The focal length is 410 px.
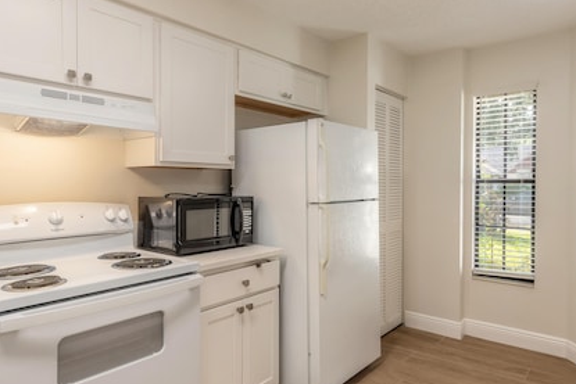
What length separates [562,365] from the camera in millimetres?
3015

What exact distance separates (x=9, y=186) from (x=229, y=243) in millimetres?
1151

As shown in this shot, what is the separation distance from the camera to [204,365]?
2.14 metres

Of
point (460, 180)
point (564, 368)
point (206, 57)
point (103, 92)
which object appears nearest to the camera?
point (103, 92)

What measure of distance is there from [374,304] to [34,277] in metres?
2.13

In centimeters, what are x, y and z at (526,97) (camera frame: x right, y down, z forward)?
(200, -79, 332)

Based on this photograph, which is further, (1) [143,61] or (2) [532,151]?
(2) [532,151]

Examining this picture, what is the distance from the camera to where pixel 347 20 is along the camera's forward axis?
2.96 m

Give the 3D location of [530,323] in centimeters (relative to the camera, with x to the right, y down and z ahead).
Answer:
(200, 108, 331)

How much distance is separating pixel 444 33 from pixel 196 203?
7.81ft

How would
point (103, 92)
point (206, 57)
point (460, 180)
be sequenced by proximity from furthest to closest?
point (460, 180), point (206, 57), point (103, 92)

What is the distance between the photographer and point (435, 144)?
3690mm

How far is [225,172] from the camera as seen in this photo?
119 inches

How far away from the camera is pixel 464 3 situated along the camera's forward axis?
2.66m

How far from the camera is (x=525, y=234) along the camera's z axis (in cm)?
336

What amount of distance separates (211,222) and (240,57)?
111 cm

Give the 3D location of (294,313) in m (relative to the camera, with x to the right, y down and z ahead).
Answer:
(0.05, 0.76, 2.58)

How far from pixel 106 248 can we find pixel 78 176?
417 millimetres

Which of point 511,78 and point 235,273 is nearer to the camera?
point 235,273

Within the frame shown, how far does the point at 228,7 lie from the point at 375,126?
1502 millimetres

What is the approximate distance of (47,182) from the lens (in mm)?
2172

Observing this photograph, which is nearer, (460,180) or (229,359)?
(229,359)

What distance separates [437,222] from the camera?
12.1 ft
